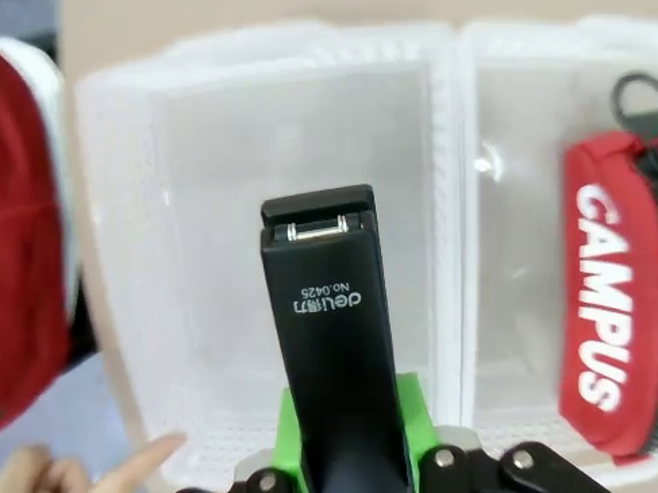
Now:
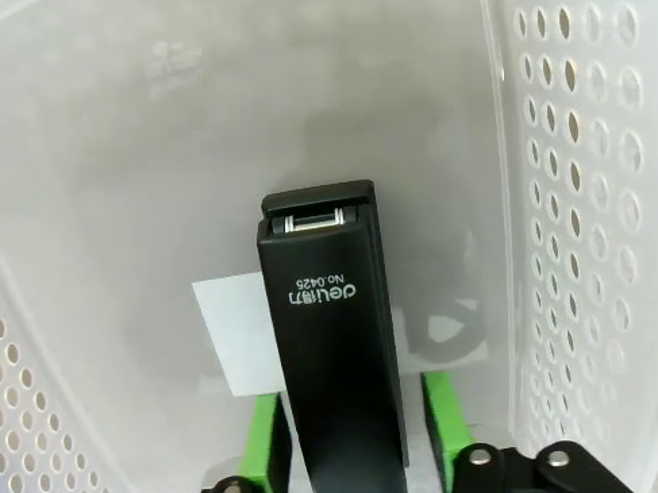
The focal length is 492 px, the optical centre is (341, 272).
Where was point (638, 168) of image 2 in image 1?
[450, 194]
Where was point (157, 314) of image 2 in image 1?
[251, 253]
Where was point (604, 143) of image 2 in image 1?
[444, 187]
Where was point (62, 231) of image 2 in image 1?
[213, 204]
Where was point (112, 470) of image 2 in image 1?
[195, 352]
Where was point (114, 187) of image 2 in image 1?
[245, 187]
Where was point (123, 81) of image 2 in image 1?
[259, 140]
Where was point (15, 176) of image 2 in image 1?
[193, 173]
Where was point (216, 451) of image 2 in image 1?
[263, 342]
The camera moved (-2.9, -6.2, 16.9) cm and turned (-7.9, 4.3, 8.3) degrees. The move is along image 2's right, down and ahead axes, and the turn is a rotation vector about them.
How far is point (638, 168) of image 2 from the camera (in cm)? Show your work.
In image 1: (450, 194)
Lens distortion: too large to triangulate
Depth ≈ 8.3 cm
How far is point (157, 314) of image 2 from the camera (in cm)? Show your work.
In image 1: (251, 253)
Lens distortion: too large to triangulate
Depth ≈ 16.2 cm
